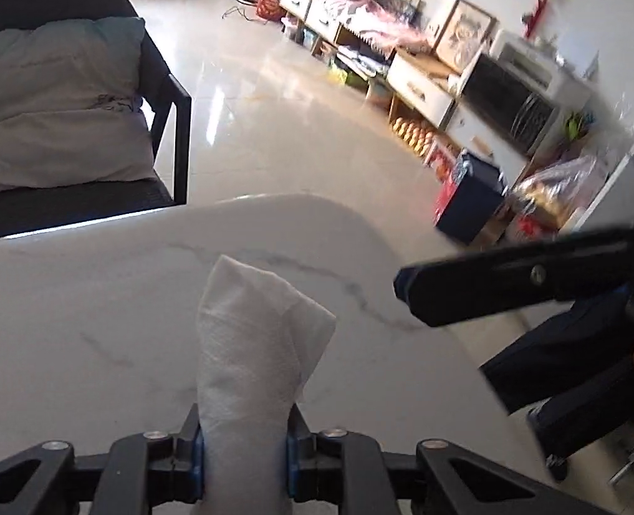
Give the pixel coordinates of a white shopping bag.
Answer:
[257,346]

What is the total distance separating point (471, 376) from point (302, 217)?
203 mm

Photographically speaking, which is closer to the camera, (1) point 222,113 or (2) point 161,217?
(2) point 161,217

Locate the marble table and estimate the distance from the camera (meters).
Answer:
(7, 346), 0.240 meters

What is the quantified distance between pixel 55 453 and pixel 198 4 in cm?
398.1

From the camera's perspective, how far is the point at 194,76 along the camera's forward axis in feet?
7.493

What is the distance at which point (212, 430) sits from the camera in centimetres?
10.7

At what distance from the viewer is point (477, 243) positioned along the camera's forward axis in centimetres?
199.6

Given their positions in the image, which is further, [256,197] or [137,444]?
[256,197]

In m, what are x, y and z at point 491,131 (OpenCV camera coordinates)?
(0.785, -0.566, 1.913)

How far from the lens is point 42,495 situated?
0.060 meters

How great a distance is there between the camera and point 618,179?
1313mm

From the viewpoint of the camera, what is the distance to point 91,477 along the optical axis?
8.0 centimetres

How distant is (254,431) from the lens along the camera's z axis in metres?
0.109

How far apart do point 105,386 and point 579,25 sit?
92.28 inches

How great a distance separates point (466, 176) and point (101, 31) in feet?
4.692

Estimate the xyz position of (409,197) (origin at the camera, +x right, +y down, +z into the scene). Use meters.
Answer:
(0.421, -0.275, 2.071)

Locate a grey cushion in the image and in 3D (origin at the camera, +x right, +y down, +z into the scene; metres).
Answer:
(51, 103), at (-0.492, -0.310, 0.749)

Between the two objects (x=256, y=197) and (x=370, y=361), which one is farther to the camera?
(x=256, y=197)

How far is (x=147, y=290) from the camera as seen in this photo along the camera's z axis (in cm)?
31.0
